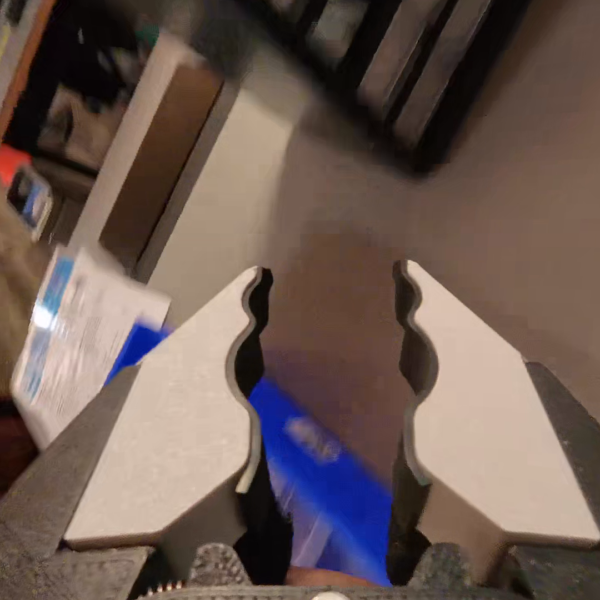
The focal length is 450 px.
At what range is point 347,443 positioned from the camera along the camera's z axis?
1.115ft

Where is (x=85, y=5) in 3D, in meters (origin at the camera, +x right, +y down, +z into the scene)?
(-0.661, -0.919, 1.512)

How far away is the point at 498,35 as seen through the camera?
1.031 feet

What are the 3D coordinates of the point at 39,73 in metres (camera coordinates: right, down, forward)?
(-0.812, -0.712, 1.526)

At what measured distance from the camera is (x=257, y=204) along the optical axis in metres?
0.441

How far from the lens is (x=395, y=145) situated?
0.294 m

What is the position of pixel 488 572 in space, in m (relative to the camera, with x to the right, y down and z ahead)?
(0.028, 0.040, 0.062)

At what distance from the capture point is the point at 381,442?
32.3 cm

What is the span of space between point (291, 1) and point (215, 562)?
21.8cm

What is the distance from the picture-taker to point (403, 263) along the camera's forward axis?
14.2cm

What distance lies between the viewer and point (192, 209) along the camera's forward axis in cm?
49.9

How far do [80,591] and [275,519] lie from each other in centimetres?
32.7

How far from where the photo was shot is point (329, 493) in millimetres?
243

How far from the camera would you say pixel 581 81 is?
28.2 centimetres
